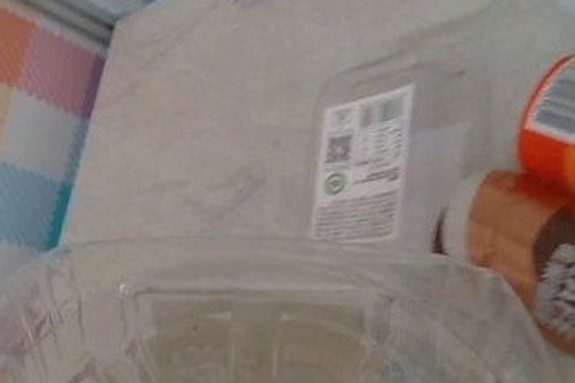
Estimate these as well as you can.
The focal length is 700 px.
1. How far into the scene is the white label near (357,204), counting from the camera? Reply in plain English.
It's about 365 mm away.
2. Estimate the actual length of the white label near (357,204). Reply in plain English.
My estimate is 81 mm.
